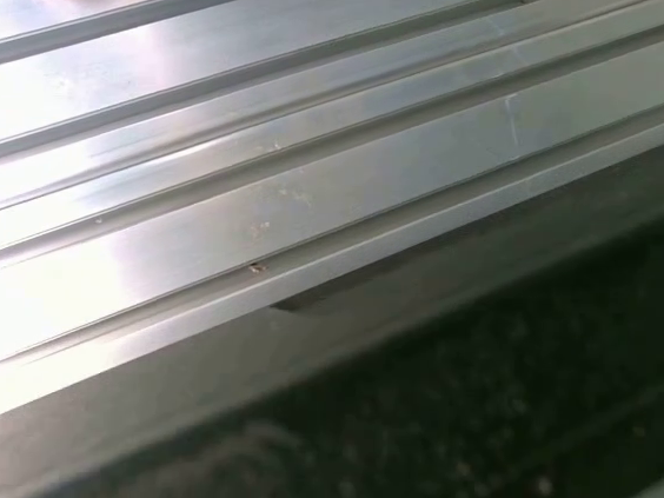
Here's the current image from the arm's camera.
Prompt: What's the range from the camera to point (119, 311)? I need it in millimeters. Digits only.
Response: 180

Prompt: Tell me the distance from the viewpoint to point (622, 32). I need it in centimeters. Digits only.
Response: 23.4

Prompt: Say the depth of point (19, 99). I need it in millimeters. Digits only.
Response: 177

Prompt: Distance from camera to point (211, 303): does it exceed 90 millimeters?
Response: yes

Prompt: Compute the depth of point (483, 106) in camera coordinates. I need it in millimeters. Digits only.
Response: 218

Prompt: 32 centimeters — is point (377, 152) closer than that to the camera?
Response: yes

